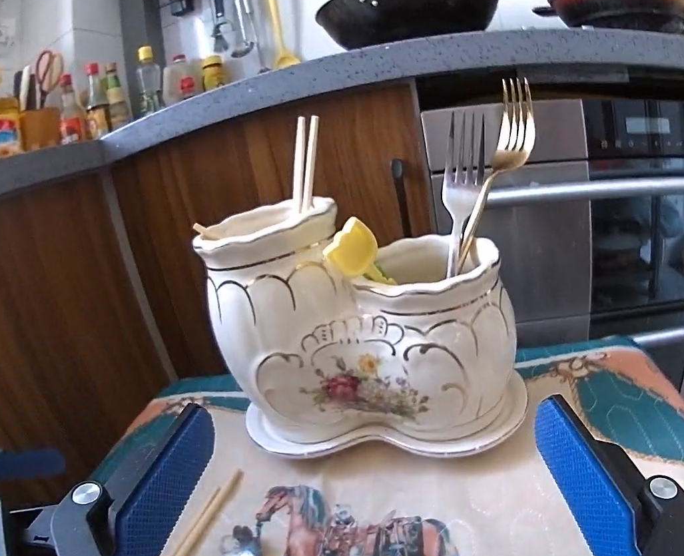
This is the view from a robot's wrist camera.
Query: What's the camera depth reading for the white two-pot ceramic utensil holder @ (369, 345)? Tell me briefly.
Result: Around 7.9 in.
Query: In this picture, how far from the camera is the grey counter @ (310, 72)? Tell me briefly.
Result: 16.8 in from the camera.
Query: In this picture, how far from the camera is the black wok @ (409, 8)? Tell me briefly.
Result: Maybe 22.0 in.
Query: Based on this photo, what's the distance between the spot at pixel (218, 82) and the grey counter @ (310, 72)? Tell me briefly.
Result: Somewhere around 26.3 in.
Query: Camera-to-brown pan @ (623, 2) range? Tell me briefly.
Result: About 18.3 in.
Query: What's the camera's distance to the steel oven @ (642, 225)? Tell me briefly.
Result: About 16.8 in from the camera.
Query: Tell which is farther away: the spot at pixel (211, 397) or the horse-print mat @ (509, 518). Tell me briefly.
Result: That would be the spot at pixel (211, 397).
